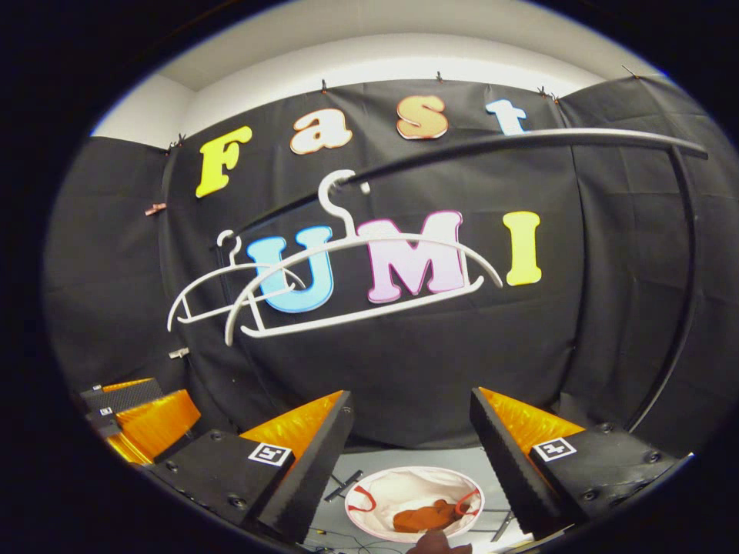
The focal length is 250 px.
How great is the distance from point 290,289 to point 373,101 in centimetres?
85.0

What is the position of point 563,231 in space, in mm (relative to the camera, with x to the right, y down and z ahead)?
(762, -219, 738)

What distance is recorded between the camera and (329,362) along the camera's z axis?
84.0 centimetres

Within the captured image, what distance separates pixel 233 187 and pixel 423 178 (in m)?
0.682

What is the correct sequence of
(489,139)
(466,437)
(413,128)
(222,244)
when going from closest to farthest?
(489,139) < (222,244) < (413,128) < (466,437)

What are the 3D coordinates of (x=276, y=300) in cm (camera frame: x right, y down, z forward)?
(-32.3, 8.9, 80.5)

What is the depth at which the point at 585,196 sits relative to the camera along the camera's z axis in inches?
27.76

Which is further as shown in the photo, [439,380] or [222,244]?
[439,380]

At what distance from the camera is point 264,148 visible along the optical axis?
2.406 ft

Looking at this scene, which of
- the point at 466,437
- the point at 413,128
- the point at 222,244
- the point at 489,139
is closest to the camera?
the point at 489,139

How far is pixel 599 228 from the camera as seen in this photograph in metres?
0.678

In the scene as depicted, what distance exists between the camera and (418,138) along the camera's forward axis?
0.735m

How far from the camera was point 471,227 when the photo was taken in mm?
751

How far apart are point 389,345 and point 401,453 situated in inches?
34.98

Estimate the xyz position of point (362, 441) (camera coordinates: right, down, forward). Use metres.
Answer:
(-0.073, 0.928, 0.978)

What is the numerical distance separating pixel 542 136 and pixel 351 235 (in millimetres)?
236

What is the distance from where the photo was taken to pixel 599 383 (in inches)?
24.98

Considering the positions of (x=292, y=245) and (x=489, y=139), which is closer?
(x=489, y=139)

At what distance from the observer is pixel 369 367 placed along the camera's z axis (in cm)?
83.4

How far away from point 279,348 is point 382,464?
0.950m

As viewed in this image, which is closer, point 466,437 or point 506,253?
point 506,253

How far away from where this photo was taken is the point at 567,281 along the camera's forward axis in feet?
2.477

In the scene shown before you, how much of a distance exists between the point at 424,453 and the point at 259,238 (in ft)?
4.702
